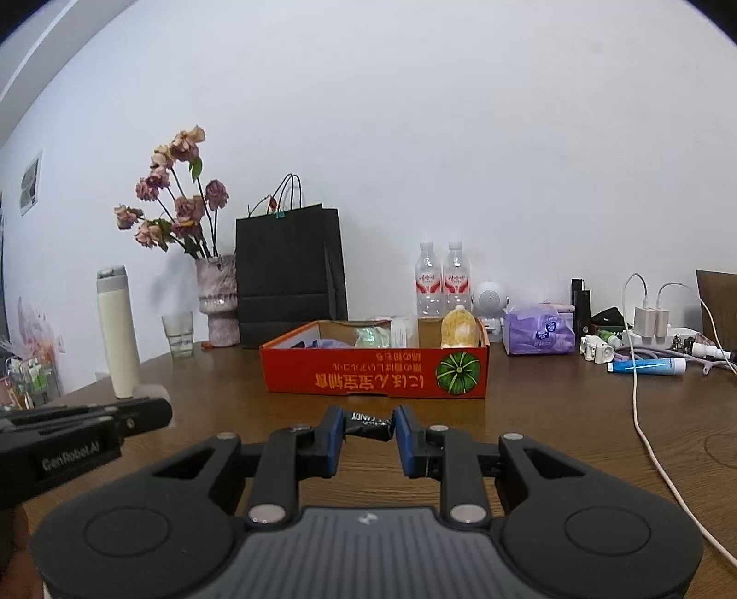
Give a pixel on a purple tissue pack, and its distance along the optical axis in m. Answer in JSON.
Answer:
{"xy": [539, 332], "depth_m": 0.580}

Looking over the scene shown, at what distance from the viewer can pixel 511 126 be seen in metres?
0.675

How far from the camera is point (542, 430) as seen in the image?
32.9 cm

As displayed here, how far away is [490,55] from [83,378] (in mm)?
2078

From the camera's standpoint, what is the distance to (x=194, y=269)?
95.6cm

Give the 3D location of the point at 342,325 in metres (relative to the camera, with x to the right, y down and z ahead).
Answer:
(-0.055, -0.014, 0.688)

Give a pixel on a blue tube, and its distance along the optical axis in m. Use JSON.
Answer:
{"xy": [645, 367], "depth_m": 0.422}

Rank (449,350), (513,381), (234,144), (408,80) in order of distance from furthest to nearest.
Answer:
(234,144)
(408,80)
(513,381)
(449,350)

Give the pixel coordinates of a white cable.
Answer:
(635, 414)

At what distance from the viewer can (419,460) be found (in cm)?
9.3

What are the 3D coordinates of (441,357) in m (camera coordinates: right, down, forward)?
(0.090, 0.033, 0.429)

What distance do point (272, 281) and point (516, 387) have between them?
1.886 feet

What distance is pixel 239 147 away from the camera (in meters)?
0.842

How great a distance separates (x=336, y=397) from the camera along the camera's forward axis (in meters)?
0.469

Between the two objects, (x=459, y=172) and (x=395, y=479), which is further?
(x=459, y=172)

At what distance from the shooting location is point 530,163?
686mm

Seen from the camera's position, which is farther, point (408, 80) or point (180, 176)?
point (180, 176)

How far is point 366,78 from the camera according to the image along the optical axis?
0.725 m

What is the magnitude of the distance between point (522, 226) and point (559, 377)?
0.415 meters

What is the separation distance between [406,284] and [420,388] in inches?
16.56

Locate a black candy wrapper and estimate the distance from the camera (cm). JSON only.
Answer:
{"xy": [369, 424], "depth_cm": 12.9}
